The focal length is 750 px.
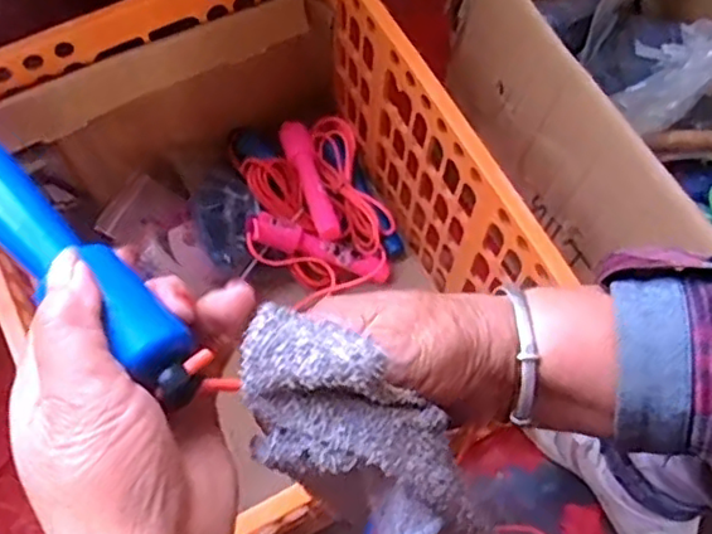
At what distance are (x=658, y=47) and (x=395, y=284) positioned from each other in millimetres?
404

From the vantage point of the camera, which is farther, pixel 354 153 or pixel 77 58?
pixel 354 153

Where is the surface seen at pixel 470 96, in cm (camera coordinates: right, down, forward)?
(12.3, -18.3, 79.9)

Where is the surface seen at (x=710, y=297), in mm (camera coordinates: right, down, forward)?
(145, 13, 307)

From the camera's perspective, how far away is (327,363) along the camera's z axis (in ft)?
0.861

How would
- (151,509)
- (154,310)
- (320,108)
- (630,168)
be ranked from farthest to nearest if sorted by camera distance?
(320,108) → (630,168) → (154,310) → (151,509)

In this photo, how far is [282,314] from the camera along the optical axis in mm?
275

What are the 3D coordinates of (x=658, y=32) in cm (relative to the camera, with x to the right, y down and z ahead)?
(35.2, -27.3, 87.0)

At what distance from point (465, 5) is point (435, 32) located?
0.259 metres

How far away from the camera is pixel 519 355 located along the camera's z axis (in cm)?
31.0

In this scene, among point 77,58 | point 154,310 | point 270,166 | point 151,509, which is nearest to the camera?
point 151,509

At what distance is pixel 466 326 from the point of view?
0.304 metres

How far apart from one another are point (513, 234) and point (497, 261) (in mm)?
67

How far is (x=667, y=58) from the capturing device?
0.839 meters

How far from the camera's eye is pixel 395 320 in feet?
0.974

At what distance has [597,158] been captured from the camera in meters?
0.632

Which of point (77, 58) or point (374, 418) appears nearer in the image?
point (374, 418)

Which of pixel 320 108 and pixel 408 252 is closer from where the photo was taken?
pixel 408 252

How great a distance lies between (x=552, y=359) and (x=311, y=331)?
10.6cm

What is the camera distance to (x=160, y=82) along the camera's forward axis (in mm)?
753

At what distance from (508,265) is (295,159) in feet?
0.963

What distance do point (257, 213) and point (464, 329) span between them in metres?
0.567

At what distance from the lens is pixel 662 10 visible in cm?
92.5
